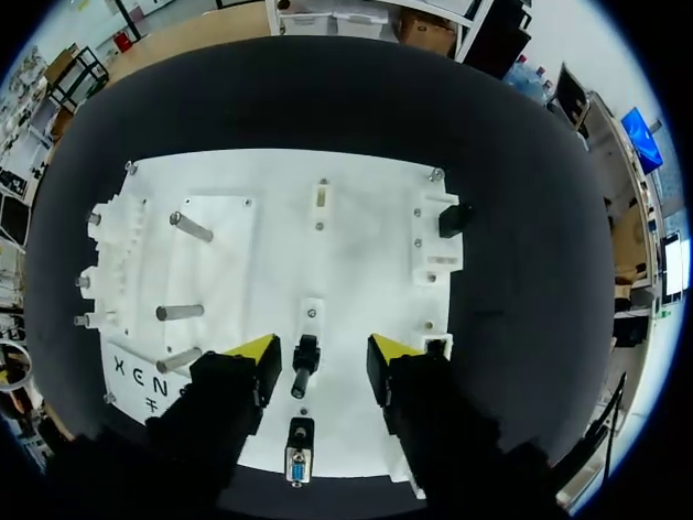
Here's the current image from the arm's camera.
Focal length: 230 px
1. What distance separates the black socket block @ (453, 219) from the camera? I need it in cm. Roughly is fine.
12cm
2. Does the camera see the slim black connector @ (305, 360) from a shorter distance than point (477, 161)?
yes
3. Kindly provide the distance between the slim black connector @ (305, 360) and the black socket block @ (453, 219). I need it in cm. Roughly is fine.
11cm
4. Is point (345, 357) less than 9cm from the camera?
no
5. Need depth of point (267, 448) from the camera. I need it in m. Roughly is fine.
0.12m
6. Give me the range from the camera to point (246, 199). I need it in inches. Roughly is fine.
6in
